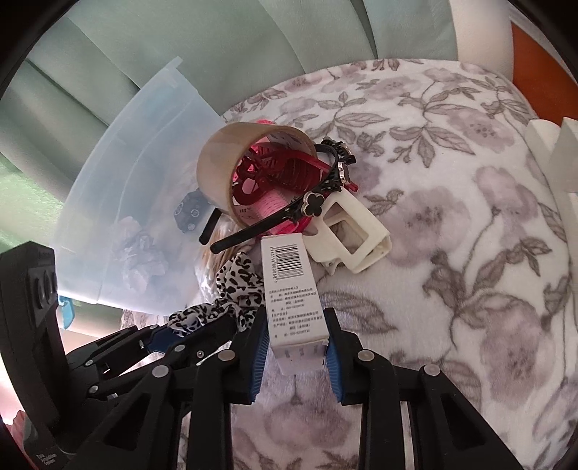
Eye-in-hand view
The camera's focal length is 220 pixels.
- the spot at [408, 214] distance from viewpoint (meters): 0.143
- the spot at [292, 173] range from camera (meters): 0.163
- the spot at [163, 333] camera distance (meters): 0.133
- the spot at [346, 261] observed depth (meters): 0.135
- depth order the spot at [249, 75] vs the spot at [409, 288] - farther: spot at [249, 75]
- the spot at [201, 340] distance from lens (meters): 0.121
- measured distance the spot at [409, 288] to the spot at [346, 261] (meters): 0.046
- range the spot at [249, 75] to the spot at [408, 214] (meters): 0.336
